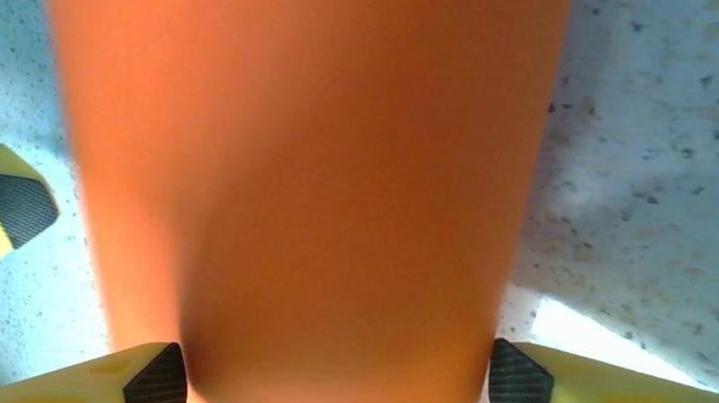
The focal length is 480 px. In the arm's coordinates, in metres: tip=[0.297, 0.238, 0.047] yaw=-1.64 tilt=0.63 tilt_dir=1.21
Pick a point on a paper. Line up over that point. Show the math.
Paper: pixel (317, 135)
Spot straight below the gripper: (337, 365)
Gap right in the picture ≈ 0.004 m
Gap up in the picture ≈ 0.047 m
Picture right, in the arm's axes = (cos(yaw), sin(yaw)) = (cos(-1.64), sin(-1.64)) = (-0.069, -0.998)
Picture up, in the arm's axes = (-sin(yaw), cos(yaw)) = (0.998, -0.069)
Move = gap right × picture right + gap up × picture up = 0.004 × (-0.069, -0.998) + 0.047 × (0.998, -0.069) = (0.047, -0.007) m
New position = tip + move = (0.297, 0.238) + (0.047, -0.007) = (0.344, 0.231) m
Length of the move = √(0.047² + (-0.007)²) = 0.048 m
Already lined up (within 0.02 m)? 0.048 ≥ 0.02, so no
